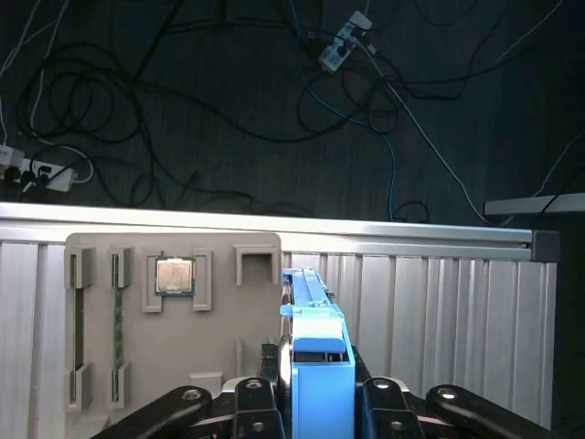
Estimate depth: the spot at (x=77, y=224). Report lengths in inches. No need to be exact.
roughly 14 inches
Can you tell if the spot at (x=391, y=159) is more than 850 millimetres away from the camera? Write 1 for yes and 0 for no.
1
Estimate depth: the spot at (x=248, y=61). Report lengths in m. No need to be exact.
roughly 1.22 metres
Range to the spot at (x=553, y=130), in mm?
roughly 1415 millimetres
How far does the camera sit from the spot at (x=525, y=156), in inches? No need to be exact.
roughly 55 inches
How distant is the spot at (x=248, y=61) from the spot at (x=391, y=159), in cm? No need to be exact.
roughly 60 centimetres
